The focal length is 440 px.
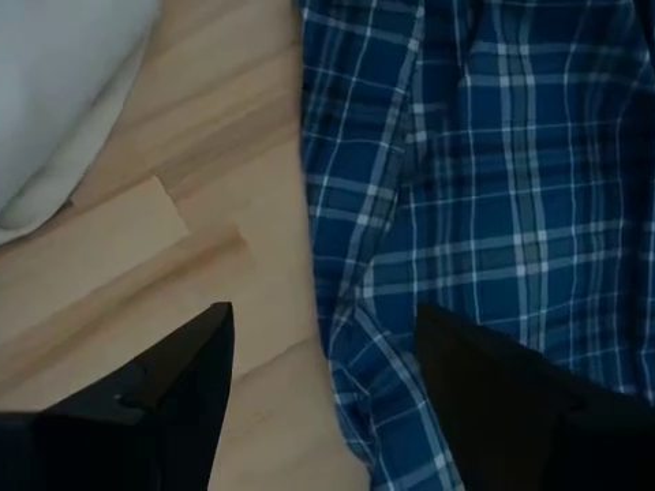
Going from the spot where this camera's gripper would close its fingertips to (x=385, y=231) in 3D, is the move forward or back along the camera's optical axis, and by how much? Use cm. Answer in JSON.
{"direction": "forward", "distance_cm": 12.1}

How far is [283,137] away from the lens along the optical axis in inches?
10.92

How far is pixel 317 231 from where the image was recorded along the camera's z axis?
0.24 meters

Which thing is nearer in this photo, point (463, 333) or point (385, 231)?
point (463, 333)

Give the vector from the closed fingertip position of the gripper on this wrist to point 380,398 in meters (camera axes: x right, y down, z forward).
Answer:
(0.022, 0.049, 0.090)

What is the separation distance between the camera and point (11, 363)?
254 millimetres

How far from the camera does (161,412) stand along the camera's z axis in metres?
0.06

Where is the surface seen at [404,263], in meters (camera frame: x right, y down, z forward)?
(0.038, 0.009, 0.229)

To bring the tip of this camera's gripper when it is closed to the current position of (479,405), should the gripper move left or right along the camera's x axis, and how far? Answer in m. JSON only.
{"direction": "right", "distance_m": 0.025}

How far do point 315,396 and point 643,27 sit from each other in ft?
0.96

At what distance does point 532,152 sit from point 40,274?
296mm

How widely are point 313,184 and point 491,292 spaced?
0.11 m

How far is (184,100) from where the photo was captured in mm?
267

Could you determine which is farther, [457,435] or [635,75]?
[635,75]

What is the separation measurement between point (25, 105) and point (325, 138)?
0.16 metres

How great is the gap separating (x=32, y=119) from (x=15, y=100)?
0.038ft

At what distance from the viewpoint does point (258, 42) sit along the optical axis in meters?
0.27

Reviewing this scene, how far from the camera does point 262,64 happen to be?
27.4 cm

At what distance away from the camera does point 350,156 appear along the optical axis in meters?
0.24

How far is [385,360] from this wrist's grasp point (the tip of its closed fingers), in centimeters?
9.9

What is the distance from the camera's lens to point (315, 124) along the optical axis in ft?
0.82

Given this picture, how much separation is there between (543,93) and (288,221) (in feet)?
0.54

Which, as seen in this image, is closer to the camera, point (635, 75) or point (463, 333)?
point (463, 333)

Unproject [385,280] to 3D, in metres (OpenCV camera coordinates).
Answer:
(0.029, 0.018, 0.226)

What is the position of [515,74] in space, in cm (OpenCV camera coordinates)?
(10.4, -9.5, 25.5)
